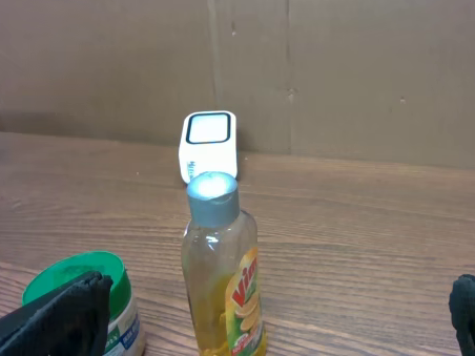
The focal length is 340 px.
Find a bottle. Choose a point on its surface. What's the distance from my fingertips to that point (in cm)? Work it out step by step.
Where the fingertips would meet: at (287, 290), depth ≈ 9.5 cm
Bottle: at (220, 249), depth ≈ 21.2 cm
Forward = object depth - fingertip depth = 21.2 - 9.5 = 11.7 cm
Right of the fingertips ≈ -4.2 cm
Down from the fingertips ≈ 1.7 cm
Straight-line distance = sqrt(forward^2 + right^2 + down^2) = sqrt(11.7^2 + (-4.2)^2 + 1.7^2) = 12.5 cm
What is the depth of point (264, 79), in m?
0.617
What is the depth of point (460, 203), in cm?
48.7
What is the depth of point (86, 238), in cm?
42.9
